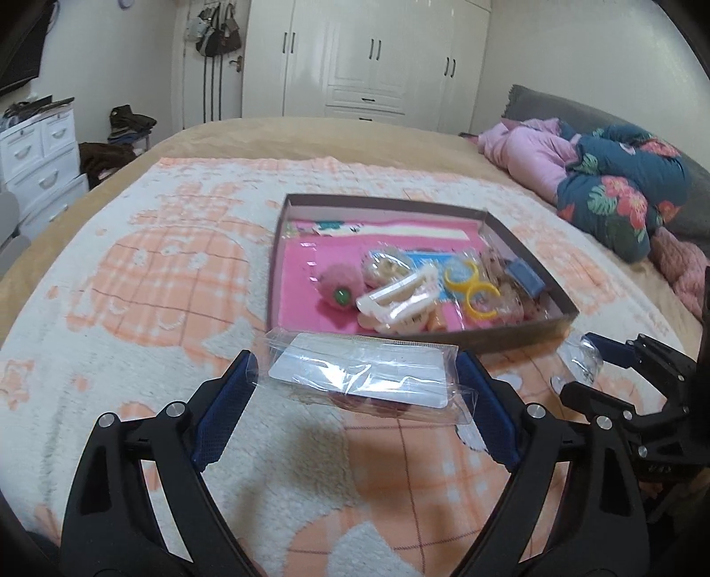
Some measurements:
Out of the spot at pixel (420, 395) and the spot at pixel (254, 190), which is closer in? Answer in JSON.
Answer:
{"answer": "spot at pixel (420, 395)"}
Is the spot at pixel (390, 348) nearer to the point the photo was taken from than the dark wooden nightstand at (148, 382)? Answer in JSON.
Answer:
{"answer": null}
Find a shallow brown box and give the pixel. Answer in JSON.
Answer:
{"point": [523, 335]}
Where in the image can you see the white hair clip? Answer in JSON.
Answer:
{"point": [399, 300]}
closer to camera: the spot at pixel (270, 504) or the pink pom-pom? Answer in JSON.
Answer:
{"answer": "spot at pixel (270, 504)"}
